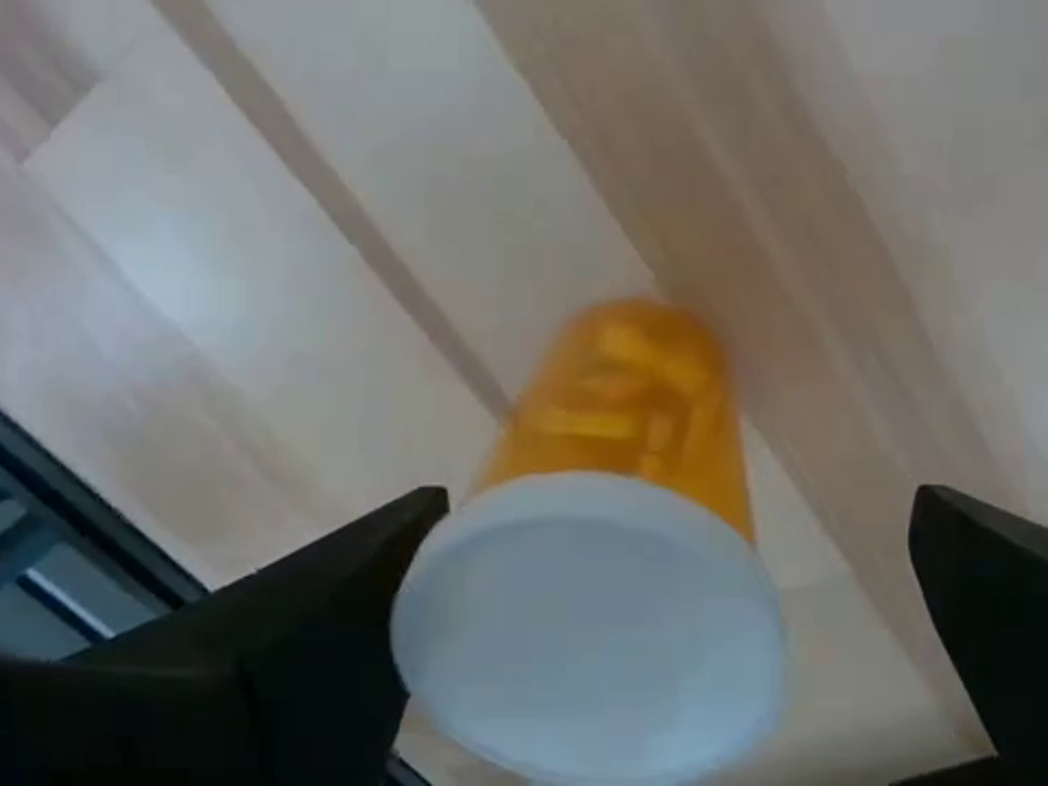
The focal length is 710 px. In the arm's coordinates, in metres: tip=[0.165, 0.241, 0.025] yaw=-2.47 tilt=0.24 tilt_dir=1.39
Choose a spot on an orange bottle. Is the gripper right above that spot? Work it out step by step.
Orange bottle: pixel (608, 555)
Going straight down, the gripper lands at: (687, 516)
Offset right in the image ≈ -0.006 m
Offset up in the image ≈ 0.016 m (measured parallel to the ground, though from here the point appears below the landing spot)
Image right, in the arm's axes = (cos(yaw), sin(yaw)) = (cos(-2.47), sin(-2.47)) = (-0.783, -0.622)
Image up, in the arm's axes = (-sin(yaw), cos(yaw)) = (0.622, -0.783)
Move = offset right × image right + offset up × image up = -0.006 × (-0.783, -0.622) + 0.016 × (0.622, -0.783) = (0.015, -0.009) m
New position = tip + move = (0.165, 0.241) + (0.015, -0.009) = (0.180, 0.232) m
Length of the move = √(0.015² + (-0.009)²) = 0.017 m
Lined up (within 0.02 m)? 0.017 < 0.02, so yes
